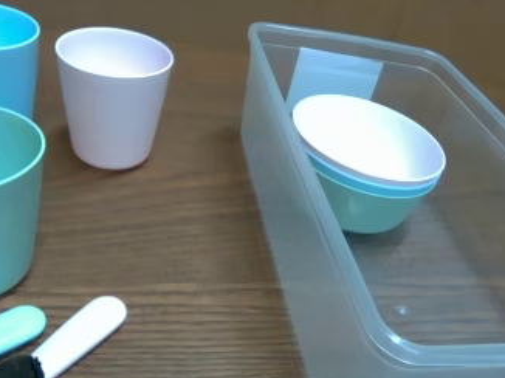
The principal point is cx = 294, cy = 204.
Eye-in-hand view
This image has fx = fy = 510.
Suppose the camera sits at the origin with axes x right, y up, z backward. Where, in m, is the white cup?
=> (-0.133, 0.106, -0.371)
